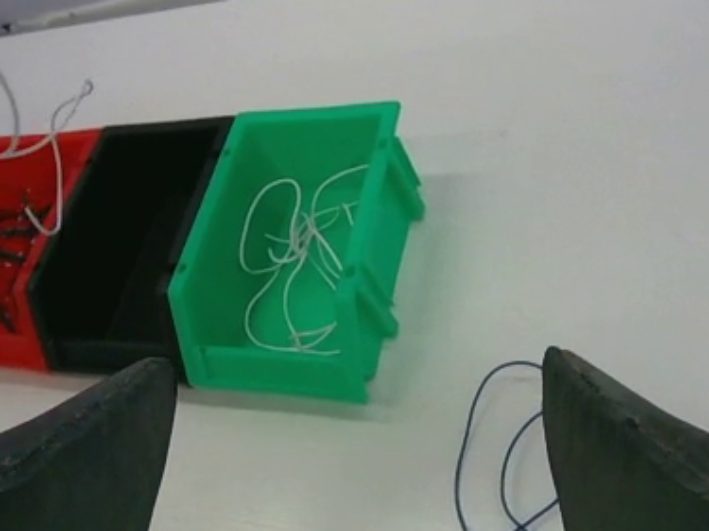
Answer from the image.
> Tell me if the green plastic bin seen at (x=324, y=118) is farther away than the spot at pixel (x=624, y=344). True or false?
true
